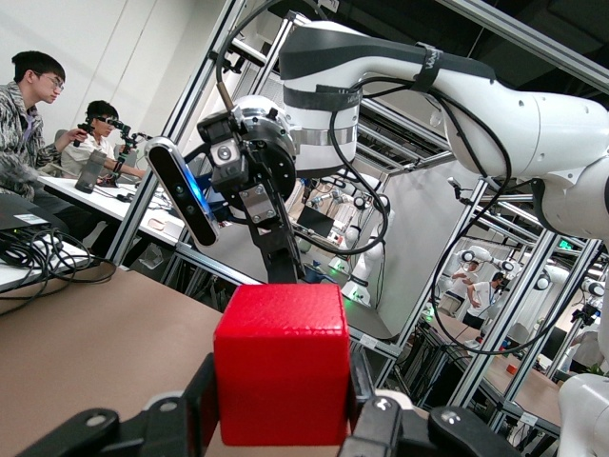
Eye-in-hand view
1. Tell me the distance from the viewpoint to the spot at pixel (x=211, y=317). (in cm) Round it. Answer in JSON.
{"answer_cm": 109}
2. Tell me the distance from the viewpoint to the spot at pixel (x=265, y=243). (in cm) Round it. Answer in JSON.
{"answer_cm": 34}
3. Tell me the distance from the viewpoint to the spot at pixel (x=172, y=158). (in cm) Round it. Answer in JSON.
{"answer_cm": 28}
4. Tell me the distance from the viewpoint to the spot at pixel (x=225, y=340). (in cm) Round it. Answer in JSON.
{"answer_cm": 13}
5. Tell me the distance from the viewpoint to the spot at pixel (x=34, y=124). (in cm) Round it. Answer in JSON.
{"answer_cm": 210}
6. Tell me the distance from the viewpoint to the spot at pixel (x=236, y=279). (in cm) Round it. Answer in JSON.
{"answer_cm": 172}
